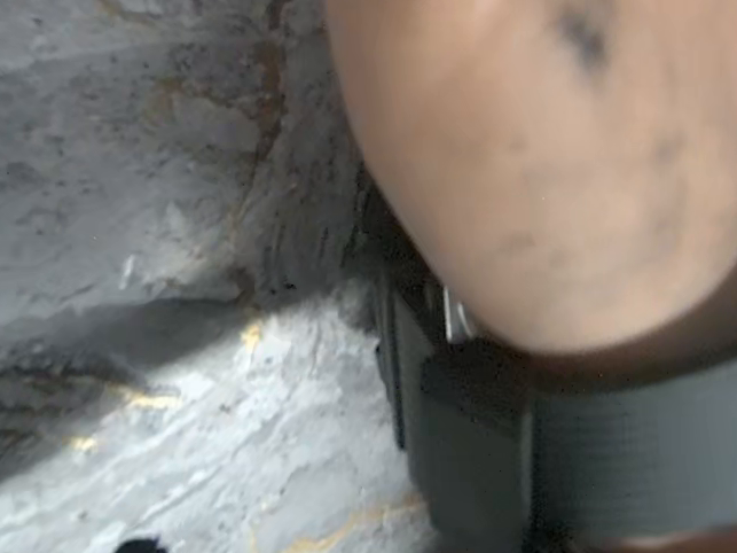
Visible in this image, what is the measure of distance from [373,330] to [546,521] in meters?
0.047

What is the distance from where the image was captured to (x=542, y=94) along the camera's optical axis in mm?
66

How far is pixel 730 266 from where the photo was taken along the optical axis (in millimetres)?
88

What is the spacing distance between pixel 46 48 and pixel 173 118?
1.9 centimetres

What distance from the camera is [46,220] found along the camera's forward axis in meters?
0.101

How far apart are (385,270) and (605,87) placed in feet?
0.200

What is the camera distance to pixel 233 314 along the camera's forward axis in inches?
4.74

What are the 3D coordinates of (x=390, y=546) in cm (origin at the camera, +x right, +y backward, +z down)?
(0.4, -15.5, 4.6)

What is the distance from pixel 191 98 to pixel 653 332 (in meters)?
0.065

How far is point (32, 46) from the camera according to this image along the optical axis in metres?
0.092

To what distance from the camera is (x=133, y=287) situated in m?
0.110

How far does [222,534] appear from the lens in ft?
0.439

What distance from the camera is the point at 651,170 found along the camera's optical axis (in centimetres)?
7.6

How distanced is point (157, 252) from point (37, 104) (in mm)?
26

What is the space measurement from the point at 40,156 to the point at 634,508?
8.3 cm

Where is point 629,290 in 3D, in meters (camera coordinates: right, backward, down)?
(0.027, -0.082, 0.001)

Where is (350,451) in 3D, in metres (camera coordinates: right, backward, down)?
(-0.004, -0.142, 0.028)

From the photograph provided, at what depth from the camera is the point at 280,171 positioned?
11.6cm
